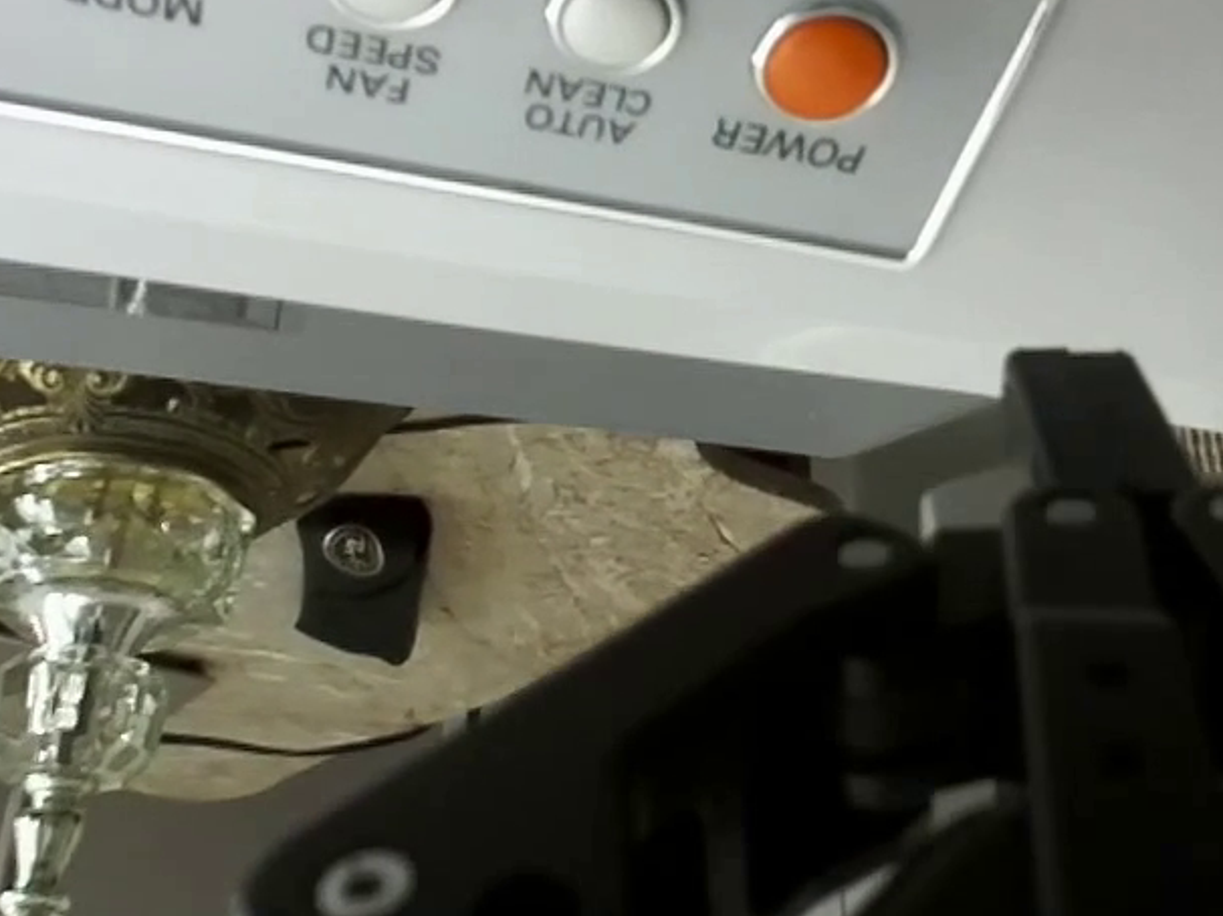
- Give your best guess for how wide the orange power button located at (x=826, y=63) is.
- 1.7 cm
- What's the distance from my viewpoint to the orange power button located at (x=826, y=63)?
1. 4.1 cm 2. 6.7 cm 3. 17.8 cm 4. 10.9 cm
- 3. 17.8 cm
